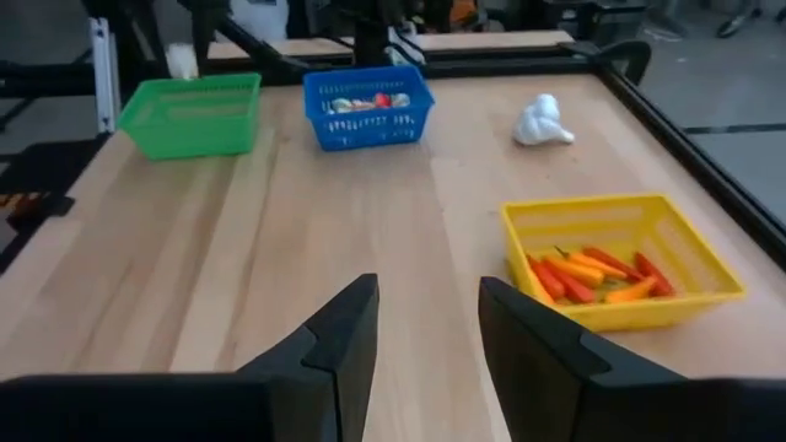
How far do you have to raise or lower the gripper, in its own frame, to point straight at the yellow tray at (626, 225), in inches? 2.9 inches down.
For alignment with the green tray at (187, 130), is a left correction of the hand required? Yes.
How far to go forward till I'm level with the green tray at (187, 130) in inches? 14.7 inches.
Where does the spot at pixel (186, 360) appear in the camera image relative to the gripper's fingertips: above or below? Below.
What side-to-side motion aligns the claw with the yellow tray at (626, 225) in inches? 8.0 inches to the right.
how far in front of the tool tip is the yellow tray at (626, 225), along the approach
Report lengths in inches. 9.7 inches.
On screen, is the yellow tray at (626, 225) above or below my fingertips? Above.
